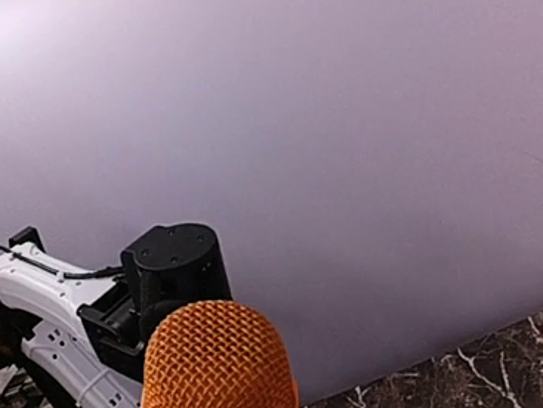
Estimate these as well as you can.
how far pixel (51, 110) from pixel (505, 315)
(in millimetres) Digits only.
747
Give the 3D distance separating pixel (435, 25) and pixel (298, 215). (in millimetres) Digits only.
317
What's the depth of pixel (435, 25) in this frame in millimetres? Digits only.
616
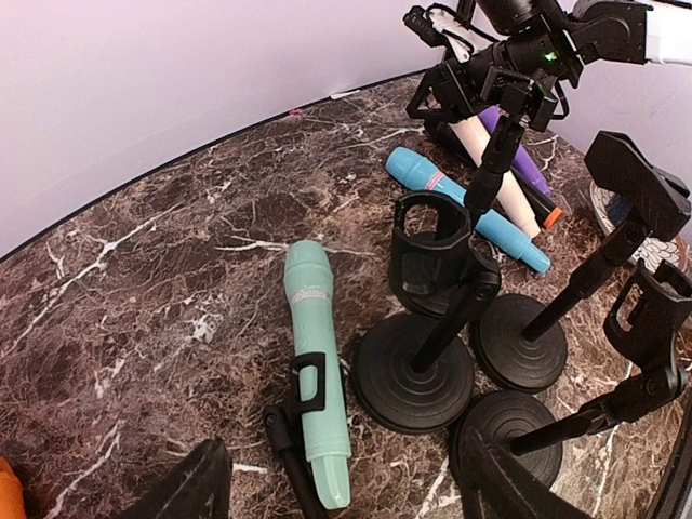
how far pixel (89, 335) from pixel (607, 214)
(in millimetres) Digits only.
697
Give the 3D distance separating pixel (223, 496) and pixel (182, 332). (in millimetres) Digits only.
277
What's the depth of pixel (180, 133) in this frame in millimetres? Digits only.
472
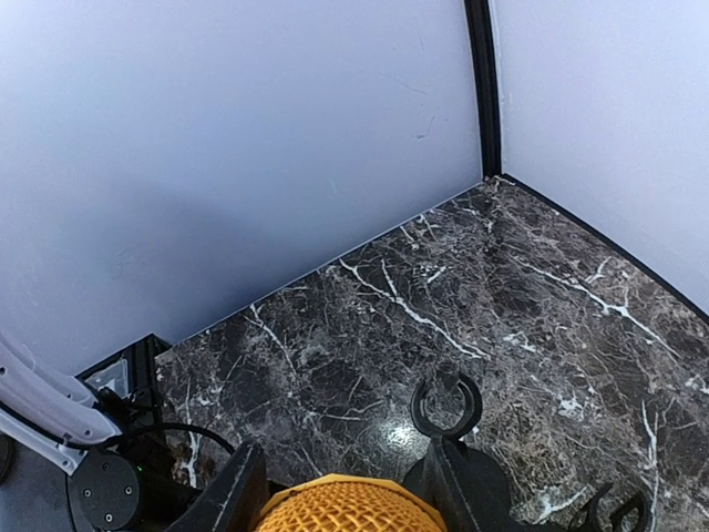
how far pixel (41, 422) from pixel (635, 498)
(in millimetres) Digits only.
390
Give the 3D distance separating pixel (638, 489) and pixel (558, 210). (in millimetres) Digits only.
453
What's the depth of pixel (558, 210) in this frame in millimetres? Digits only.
570
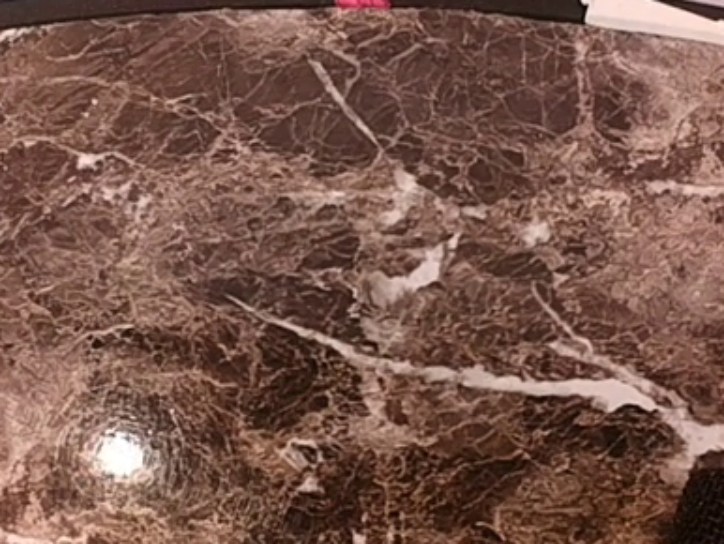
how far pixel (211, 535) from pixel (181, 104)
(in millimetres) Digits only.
146
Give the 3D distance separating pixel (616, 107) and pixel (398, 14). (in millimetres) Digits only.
85
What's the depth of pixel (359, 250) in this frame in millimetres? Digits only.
197
